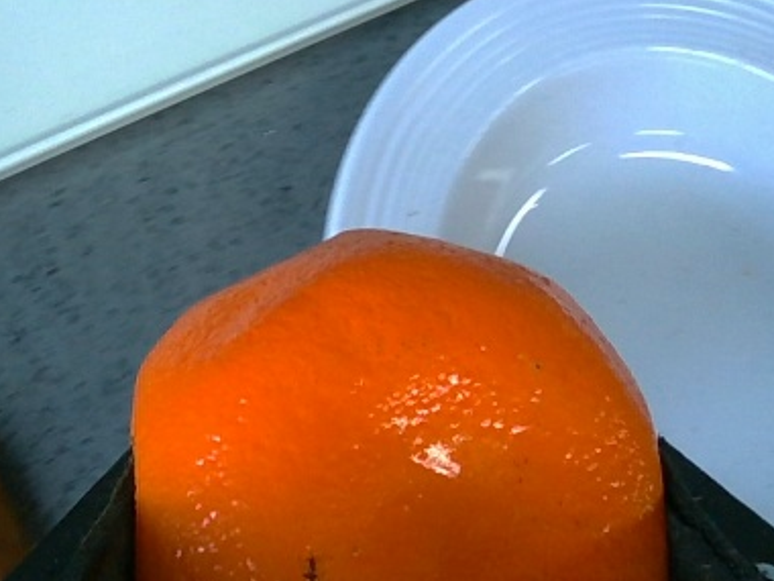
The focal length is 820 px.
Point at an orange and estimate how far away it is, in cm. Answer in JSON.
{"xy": [402, 522], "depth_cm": 8.2}
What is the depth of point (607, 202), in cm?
24.7
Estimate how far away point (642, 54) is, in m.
0.240
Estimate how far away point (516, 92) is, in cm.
22.8
